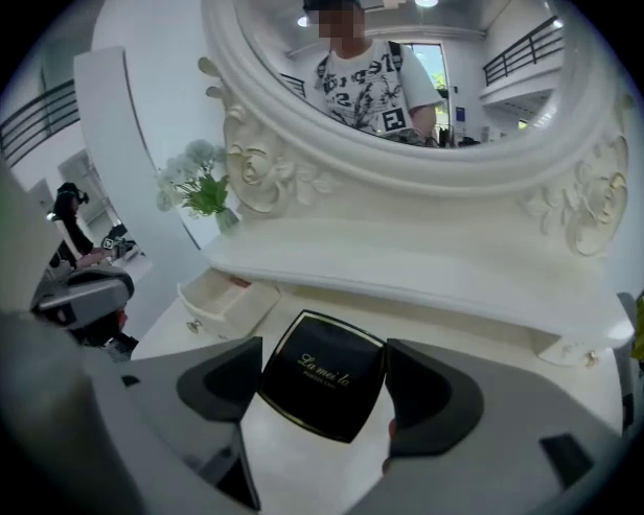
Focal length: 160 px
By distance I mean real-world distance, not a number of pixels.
spatial distance pixel column 447, row 287 to pixel column 313, row 240: 6.3 inches
pixel column 321, row 249 range from camera: 7.4 inches
pixel column 230, row 260 z-depth: 8.2 inches
pixel column 447, row 287 camera depth: 4.5 inches
